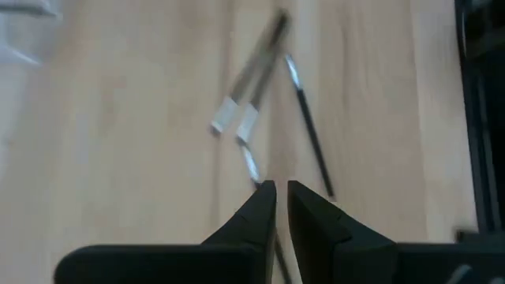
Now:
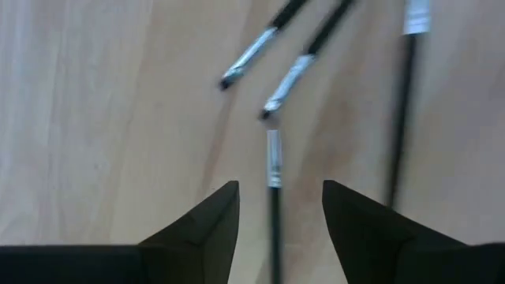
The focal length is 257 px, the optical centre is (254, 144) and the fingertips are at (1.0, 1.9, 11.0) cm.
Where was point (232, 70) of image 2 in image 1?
[216, 121]
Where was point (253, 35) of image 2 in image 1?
[221, 101]
